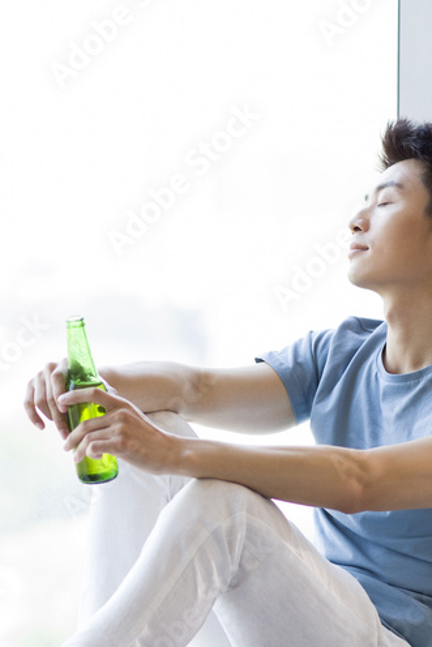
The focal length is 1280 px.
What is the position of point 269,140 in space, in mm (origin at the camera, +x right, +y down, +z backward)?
(94, -320, -2294)

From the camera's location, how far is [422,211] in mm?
2109

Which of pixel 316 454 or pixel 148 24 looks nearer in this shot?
pixel 316 454

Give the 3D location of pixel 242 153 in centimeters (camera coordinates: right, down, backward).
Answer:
(5, -29, -226)

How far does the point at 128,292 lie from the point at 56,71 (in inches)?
14.5

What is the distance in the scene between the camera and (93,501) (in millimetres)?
1779

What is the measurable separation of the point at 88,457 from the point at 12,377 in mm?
341

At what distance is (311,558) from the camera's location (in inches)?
67.1

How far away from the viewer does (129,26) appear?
217 centimetres

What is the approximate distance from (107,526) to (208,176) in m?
0.71

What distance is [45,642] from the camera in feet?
6.83

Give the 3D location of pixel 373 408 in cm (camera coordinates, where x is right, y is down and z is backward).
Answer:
(26, 14, -207)

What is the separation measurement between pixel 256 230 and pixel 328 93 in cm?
30

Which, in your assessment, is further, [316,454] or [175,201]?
[175,201]

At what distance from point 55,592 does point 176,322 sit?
1.63 feet

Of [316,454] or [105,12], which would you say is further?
[105,12]

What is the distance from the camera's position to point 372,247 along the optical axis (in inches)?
82.3

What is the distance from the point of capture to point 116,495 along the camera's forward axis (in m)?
1.76

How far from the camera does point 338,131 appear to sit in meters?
2.39

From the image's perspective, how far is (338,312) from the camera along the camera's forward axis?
95.8 inches

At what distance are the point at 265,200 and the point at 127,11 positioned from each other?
0.39 meters
